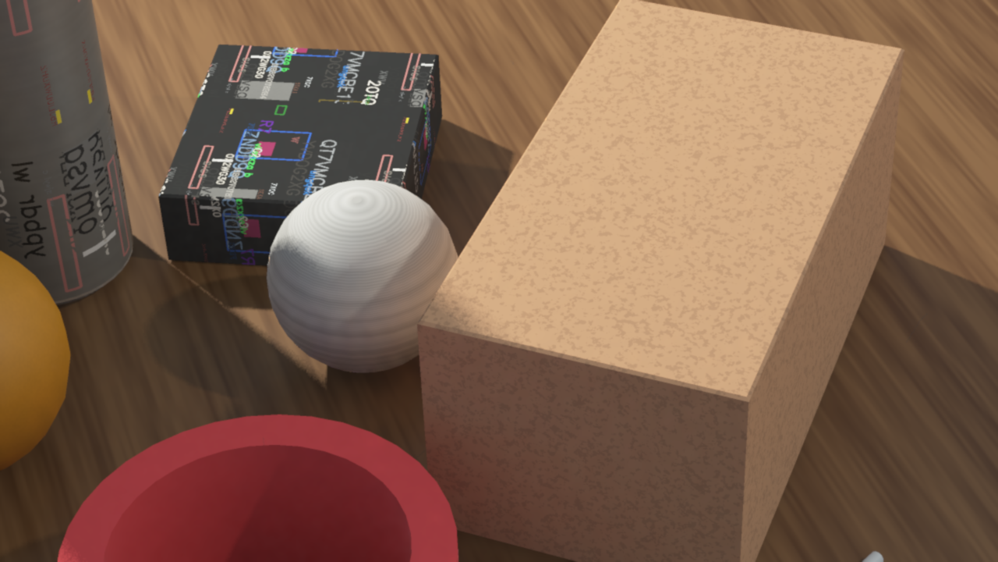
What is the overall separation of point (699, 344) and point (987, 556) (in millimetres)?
109

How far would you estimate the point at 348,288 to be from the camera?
0.638 meters

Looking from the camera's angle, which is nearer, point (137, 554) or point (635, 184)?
point (137, 554)

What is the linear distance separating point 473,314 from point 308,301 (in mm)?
79

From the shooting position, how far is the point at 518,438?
59.2cm

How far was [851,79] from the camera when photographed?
0.655m

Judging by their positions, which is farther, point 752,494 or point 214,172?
point 214,172

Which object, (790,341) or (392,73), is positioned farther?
(392,73)

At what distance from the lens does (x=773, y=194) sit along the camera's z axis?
61.4 cm

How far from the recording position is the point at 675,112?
645mm

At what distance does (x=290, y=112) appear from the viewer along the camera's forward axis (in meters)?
0.733

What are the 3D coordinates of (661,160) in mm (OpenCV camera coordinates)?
(45, -34, 628)

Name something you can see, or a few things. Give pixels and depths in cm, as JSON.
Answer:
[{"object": "box", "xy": [662, 290], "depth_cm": 58.5}]

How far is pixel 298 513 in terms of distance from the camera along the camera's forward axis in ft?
1.968

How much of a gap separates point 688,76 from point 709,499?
141 millimetres

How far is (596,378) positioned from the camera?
567mm

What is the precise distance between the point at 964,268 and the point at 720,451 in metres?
0.171

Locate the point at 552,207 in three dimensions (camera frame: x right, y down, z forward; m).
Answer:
(0.015, -0.020, 0.613)
